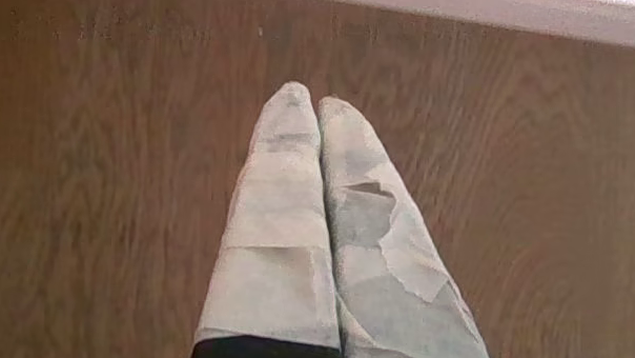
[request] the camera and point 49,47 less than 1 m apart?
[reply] Yes
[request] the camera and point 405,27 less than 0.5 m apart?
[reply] No
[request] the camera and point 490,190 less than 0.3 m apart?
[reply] No
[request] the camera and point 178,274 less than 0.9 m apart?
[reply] Yes
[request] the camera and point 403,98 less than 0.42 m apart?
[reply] No
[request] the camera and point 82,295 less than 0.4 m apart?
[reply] No
